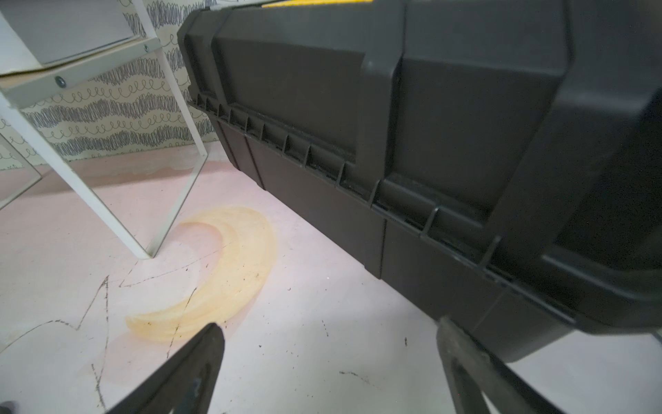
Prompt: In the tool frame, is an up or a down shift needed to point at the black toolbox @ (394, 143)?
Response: up

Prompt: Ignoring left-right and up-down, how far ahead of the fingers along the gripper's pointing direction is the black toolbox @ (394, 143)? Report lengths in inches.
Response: 2.1 inches

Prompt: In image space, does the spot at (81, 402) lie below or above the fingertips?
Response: below

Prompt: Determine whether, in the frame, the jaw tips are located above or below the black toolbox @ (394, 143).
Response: below

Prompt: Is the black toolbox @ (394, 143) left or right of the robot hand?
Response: right

